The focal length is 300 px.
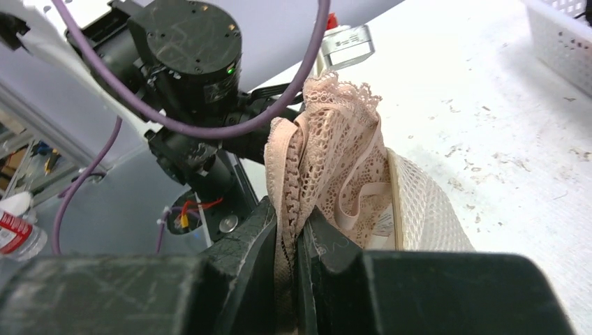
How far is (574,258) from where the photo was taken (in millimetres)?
276

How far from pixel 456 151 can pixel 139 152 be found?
638 millimetres

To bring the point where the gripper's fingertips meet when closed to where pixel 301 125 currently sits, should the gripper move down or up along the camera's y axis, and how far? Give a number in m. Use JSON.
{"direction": "up", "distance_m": 0.034}

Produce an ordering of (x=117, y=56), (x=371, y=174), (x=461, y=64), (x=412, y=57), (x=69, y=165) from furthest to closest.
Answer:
(x=69, y=165), (x=412, y=57), (x=461, y=64), (x=117, y=56), (x=371, y=174)

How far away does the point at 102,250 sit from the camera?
1.698 feet

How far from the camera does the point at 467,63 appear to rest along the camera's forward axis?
1.635 feet

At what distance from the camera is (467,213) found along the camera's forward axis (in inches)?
13.28

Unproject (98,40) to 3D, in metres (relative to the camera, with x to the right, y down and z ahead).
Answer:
(-0.166, -0.107, 0.253)

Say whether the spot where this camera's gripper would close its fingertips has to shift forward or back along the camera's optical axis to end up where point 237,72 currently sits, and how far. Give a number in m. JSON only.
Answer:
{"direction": "forward", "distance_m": 0.052}

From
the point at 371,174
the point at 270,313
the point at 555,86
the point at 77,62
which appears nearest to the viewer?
the point at 270,313

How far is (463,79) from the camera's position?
0.477 m

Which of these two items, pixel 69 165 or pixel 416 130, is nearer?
pixel 416 130

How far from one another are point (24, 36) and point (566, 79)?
693 mm

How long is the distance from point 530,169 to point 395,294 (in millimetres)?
409

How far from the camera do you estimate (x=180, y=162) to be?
0.392m

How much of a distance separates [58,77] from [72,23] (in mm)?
414

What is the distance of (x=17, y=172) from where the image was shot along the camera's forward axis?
80.4cm

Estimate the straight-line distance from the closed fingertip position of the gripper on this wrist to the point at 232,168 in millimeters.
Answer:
381

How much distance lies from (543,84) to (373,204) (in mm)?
427

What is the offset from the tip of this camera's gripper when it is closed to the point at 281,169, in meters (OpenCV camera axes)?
(-0.001, -0.018, -0.045)

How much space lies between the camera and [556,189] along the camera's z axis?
320mm

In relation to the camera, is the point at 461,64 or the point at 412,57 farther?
the point at 412,57

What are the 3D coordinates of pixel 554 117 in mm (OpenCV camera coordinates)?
(328, -62, 376)

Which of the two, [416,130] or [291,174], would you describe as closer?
[291,174]

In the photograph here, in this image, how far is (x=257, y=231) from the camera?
9.9cm

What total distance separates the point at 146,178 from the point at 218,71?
509mm

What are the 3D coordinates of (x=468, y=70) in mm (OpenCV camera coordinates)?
(283, -157, 485)
